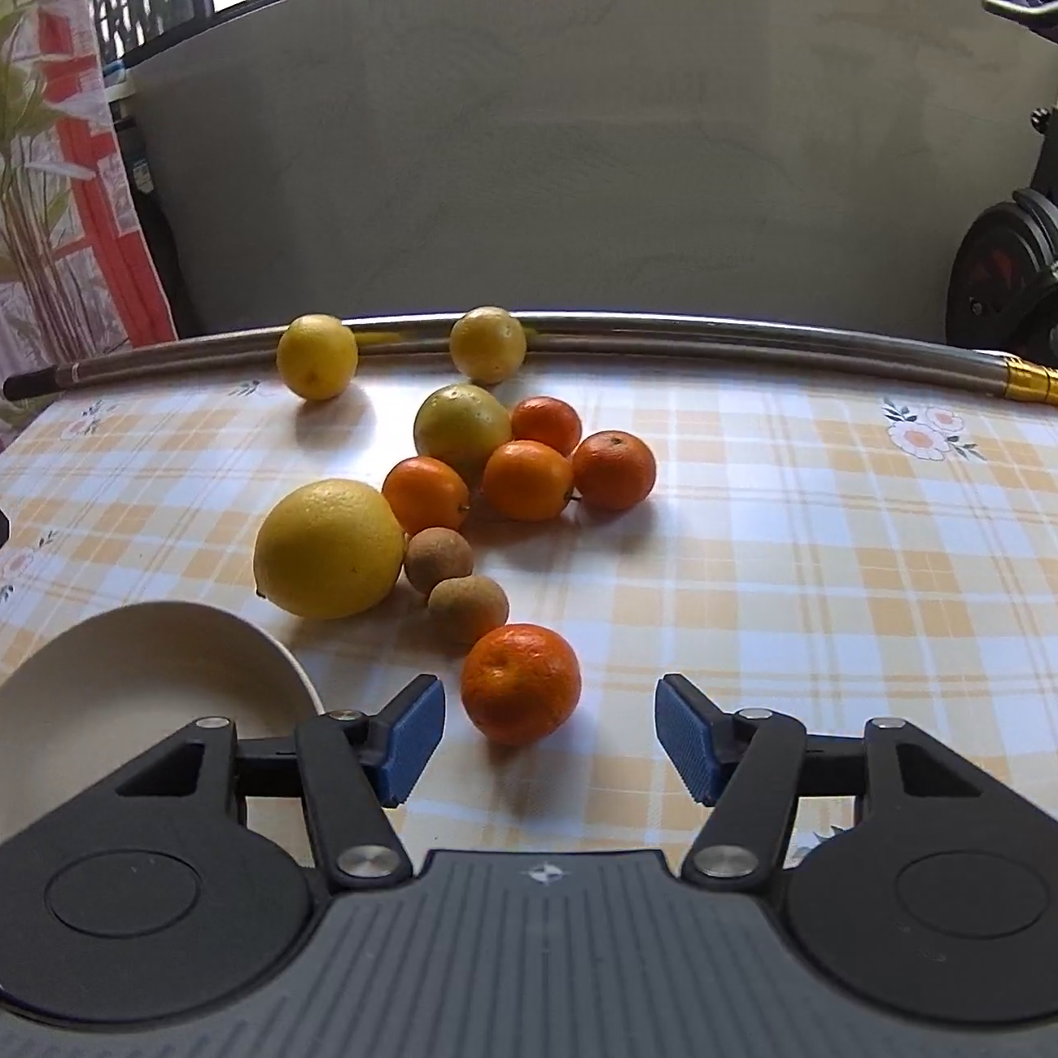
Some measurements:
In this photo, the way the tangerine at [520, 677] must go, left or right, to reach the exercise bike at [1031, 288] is right.
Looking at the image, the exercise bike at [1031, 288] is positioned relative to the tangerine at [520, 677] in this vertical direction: up.
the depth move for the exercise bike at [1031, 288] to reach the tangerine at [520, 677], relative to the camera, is closer
